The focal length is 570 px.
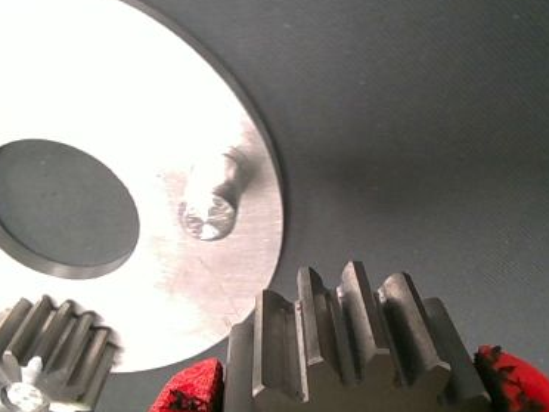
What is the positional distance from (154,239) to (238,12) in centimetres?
7.2

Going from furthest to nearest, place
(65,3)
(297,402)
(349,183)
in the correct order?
1. (349,183)
2. (65,3)
3. (297,402)

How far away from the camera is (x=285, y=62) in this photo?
149 mm

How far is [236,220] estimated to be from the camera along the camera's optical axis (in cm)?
16.8

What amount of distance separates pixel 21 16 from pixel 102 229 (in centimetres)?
6.6

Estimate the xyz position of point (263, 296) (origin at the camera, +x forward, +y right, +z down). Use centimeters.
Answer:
(9.4, -0.2, 1.5)

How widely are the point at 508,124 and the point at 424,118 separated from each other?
2.4cm

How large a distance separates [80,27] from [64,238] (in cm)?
7.1

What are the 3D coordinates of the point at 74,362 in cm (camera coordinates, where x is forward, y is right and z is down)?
(17.8, -6.2, 4.9)

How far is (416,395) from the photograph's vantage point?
77 mm

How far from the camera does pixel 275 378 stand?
0.08m

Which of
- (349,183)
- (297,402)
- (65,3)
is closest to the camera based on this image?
(297,402)

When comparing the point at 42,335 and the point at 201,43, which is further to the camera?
the point at 42,335

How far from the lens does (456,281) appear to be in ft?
0.59

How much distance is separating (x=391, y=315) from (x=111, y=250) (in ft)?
0.39

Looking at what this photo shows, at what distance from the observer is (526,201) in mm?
164

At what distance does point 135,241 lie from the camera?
18.2 cm

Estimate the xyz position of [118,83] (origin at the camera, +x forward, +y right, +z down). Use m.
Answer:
(0.151, -0.041, -0.032)

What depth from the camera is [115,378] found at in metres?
0.21

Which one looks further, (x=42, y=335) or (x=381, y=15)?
(x=42, y=335)

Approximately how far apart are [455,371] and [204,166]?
9.6cm

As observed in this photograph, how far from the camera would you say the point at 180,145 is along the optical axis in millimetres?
158

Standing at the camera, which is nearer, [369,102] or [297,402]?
[297,402]
